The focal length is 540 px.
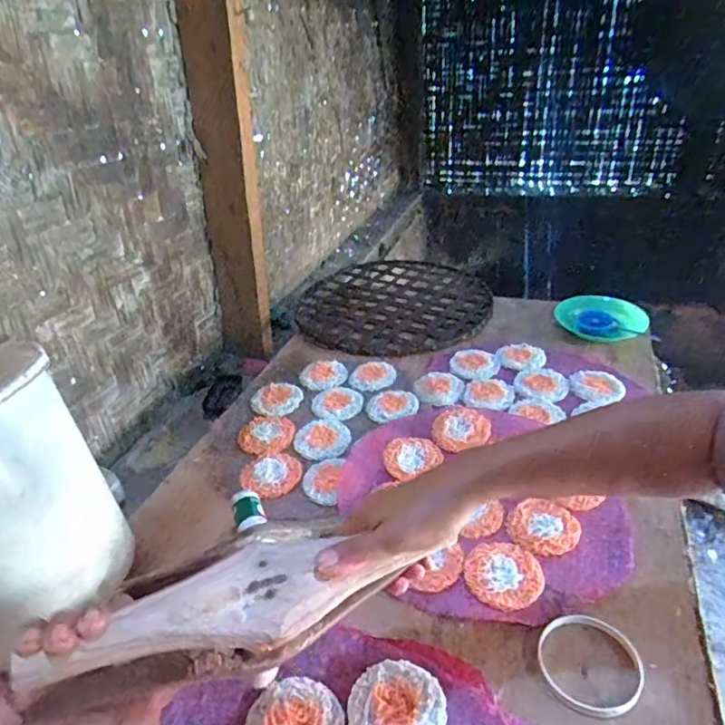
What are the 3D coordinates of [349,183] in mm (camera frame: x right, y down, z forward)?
(-40, -549, 1664)

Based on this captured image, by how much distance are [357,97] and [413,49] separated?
19.22 inches

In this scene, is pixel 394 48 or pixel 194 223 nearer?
pixel 194 223

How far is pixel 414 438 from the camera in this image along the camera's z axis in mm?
777

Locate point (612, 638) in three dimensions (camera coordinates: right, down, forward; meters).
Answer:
(0.240, 0.265, 0.521)

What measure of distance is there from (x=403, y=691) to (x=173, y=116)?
2.909 ft

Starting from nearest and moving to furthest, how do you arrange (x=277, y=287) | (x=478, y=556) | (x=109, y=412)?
(x=478, y=556)
(x=109, y=412)
(x=277, y=287)

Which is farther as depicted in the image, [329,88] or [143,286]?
[329,88]

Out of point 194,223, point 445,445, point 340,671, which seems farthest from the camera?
point 194,223

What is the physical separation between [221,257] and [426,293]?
1.442ft

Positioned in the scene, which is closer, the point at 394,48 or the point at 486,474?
the point at 486,474

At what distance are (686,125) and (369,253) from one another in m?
1.425

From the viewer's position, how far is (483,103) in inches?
81.08

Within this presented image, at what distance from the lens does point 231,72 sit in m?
0.859

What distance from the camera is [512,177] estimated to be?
217.7 cm

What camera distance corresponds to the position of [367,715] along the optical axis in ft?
1.504

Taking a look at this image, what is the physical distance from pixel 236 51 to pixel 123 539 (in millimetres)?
759

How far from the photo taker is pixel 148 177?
2.882 feet

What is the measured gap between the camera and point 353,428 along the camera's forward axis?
2.682ft

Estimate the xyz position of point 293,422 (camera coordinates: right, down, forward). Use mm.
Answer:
(-106, 92, 827)

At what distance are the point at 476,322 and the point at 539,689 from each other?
68.9cm

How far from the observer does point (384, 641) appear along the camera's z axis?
1.713ft

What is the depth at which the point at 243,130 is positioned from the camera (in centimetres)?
92.7
